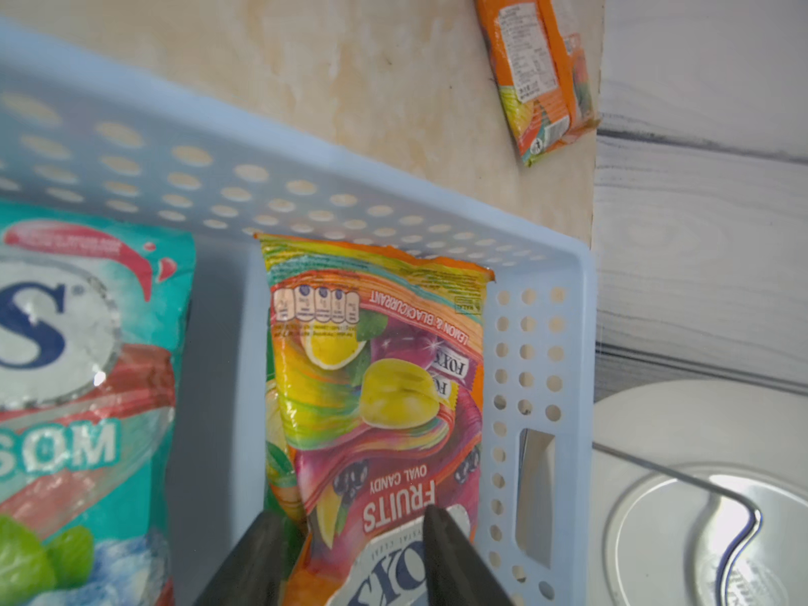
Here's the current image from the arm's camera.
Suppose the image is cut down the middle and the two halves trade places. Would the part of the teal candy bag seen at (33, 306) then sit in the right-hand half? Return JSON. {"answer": "yes"}
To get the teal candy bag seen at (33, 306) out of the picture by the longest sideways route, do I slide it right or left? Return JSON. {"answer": "right"}
